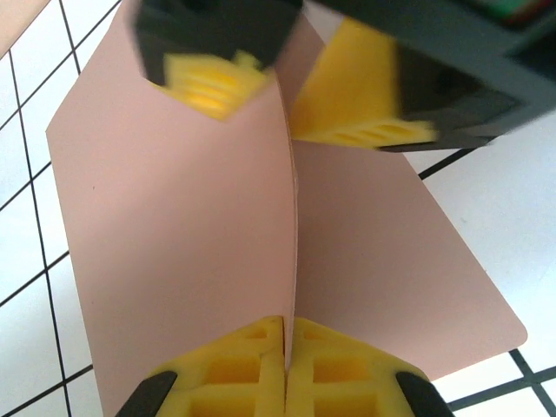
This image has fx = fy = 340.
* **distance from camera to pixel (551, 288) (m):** 0.144
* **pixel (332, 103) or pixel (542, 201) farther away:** pixel (542, 201)
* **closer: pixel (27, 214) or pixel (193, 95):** pixel (193, 95)
